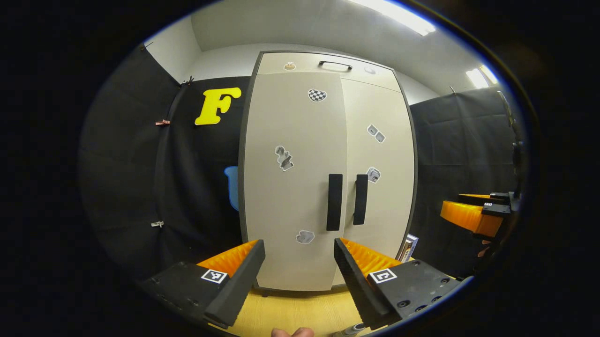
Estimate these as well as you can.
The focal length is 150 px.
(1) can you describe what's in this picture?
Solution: a fisheye view of a beige cabinet with black handles and a few stickers, with black and orange gripper fingers in front and dark curtains on both sides.
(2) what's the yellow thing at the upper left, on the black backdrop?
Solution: a big letter f
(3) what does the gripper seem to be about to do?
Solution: probably open the cabinet doors
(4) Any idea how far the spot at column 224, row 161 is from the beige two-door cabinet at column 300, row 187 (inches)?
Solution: Roughly 26.6 inches.
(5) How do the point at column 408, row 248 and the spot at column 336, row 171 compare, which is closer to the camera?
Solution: The spot at column 336, row 171 is nearer.
